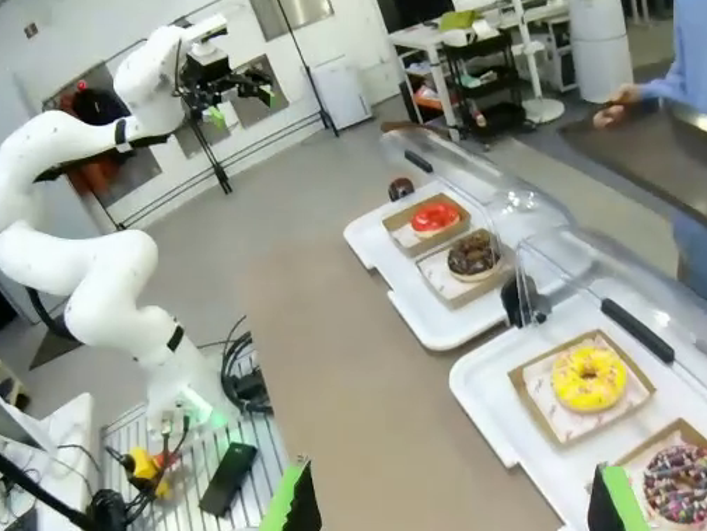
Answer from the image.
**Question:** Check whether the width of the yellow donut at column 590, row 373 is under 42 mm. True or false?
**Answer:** false

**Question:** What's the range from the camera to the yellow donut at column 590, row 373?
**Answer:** 615 mm

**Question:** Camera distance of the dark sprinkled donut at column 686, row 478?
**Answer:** 459 mm

